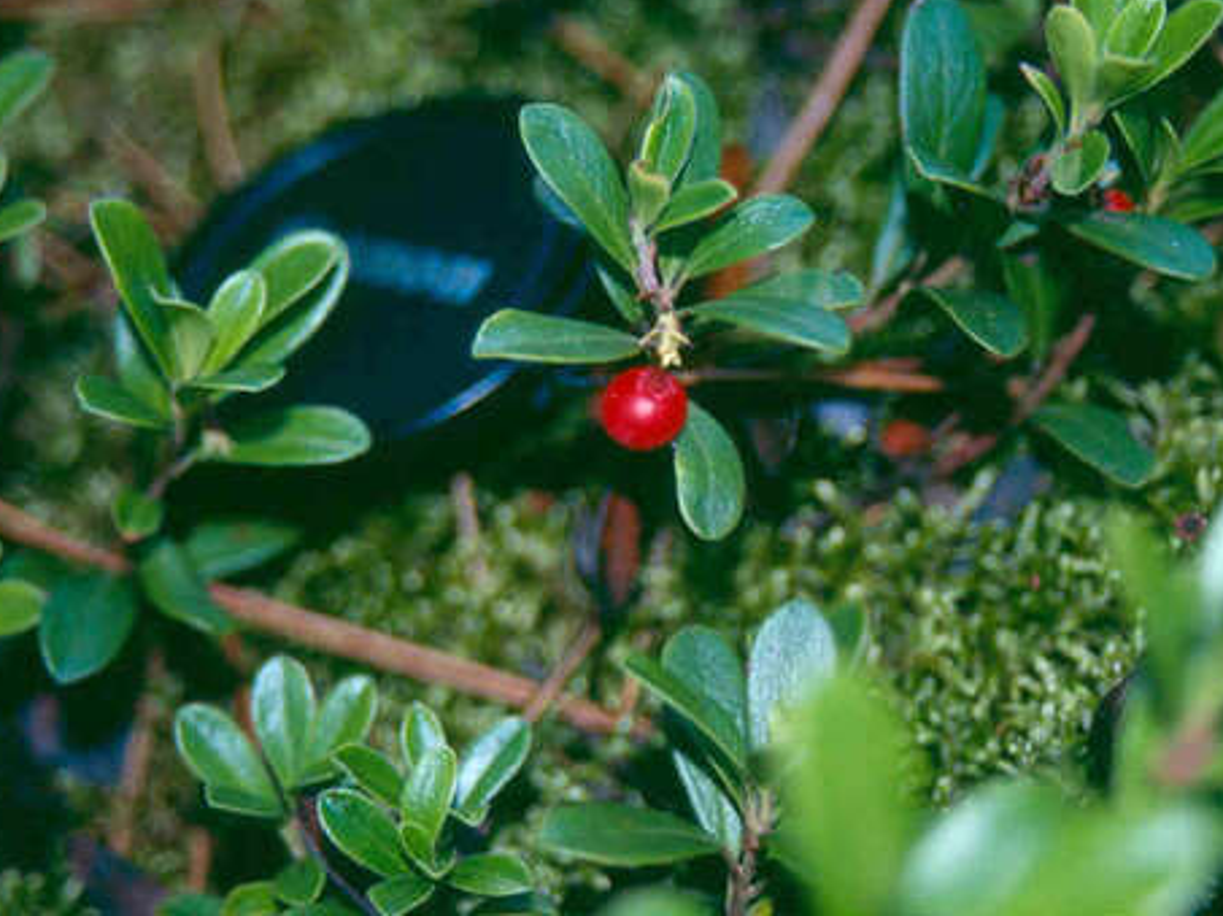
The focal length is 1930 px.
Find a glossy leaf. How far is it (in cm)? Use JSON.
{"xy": [624, 836], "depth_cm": 19.3}
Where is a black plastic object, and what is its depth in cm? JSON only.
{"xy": [403, 255], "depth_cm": 24.8}
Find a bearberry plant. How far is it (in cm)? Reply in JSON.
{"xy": [668, 279], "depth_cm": 20.7}
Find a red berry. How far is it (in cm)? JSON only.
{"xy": [643, 409], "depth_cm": 20.3}
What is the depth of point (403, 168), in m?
0.26
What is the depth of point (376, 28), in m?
0.31
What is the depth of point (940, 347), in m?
0.24
